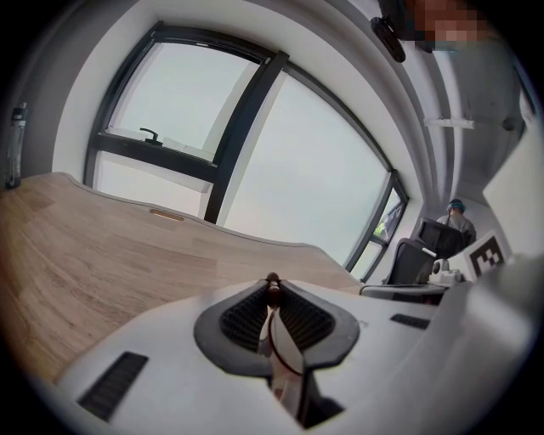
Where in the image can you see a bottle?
[14, 144]

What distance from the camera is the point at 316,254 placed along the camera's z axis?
0.538 meters

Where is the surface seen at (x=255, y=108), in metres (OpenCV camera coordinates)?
(-0.087, -0.581, 0.561)

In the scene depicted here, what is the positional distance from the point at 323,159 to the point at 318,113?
356 millimetres

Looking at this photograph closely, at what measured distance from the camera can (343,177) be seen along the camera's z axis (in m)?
1.040

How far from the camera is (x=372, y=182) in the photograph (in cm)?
120.4

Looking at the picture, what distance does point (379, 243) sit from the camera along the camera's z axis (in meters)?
1.687

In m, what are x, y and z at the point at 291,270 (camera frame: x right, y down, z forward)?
(0.054, 0.152, 0.345)

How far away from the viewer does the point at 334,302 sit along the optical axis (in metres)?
0.057

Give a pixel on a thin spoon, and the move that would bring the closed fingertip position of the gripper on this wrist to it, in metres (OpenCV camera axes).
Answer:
(273, 300), offset (-0.007, 0.011, -0.021)

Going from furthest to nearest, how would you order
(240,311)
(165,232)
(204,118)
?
(204,118), (165,232), (240,311)

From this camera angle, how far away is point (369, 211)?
1343 millimetres

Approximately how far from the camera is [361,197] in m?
1.212

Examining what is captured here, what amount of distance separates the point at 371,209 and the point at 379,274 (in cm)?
135.5

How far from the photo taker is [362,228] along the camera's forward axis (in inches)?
55.17

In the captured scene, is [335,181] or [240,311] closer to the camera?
[240,311]

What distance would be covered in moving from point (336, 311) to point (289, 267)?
32.6 centimetres

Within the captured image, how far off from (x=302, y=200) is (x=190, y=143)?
844 millimetres

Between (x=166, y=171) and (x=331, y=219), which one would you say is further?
(x=331, y=219)
